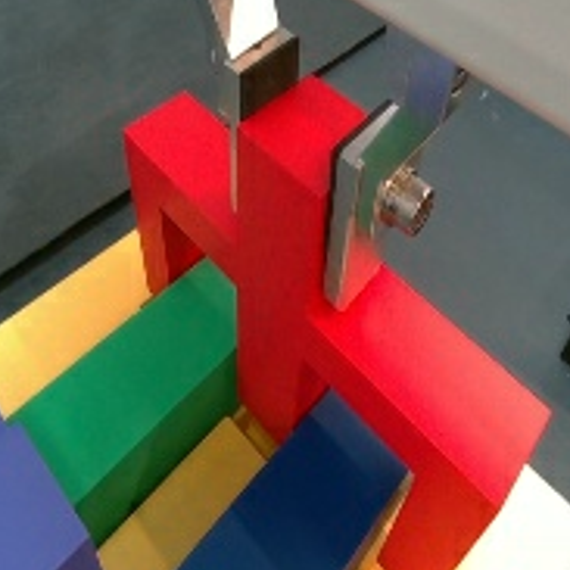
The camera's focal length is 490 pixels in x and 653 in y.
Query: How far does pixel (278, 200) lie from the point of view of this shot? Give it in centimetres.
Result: 13.1 centimetres
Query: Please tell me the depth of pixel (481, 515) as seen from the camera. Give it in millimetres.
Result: 123 millimetres
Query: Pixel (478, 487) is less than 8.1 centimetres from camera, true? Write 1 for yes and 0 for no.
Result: 0
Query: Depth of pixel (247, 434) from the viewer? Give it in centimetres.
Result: 23.3 centimetres
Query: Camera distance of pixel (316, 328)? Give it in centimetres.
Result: 14.2 centimetres
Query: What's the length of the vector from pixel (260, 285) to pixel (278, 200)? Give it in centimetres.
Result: 2.9 centimetres
